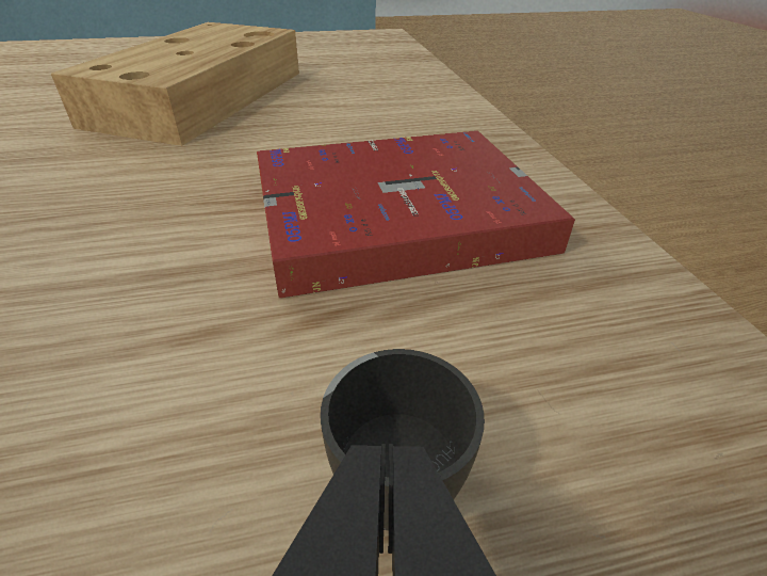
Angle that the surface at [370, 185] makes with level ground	0 degrees
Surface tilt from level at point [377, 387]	84 degrees
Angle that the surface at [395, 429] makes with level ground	0 degrees
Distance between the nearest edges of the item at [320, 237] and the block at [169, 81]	9.3 centimeters
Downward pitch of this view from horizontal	40 degrees
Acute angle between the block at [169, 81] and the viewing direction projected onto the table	17 degrees
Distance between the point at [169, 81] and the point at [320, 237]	21.3 centimeters
